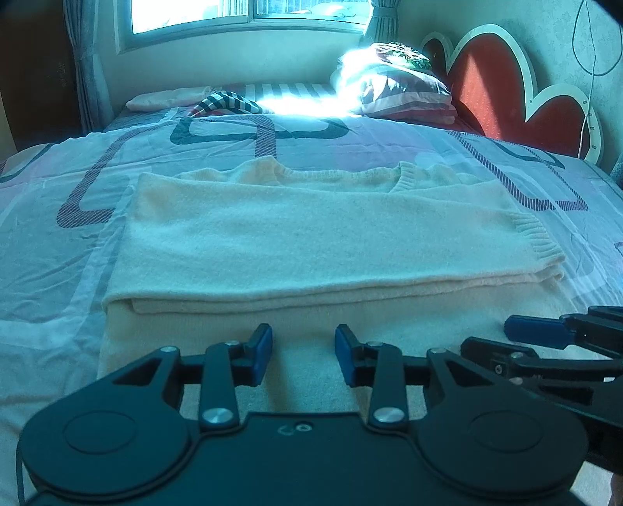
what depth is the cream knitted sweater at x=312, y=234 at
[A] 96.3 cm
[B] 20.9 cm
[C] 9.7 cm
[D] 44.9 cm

B

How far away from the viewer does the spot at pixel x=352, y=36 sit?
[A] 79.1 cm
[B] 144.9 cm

B

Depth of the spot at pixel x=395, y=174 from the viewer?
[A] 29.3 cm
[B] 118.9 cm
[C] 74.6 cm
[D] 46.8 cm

A

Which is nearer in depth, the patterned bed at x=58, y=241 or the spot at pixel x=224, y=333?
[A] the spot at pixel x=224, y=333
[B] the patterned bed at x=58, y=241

A

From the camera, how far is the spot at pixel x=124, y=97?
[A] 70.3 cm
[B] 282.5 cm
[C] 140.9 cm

C

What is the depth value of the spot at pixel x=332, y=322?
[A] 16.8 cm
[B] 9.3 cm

A

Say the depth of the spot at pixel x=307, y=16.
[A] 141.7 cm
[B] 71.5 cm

A

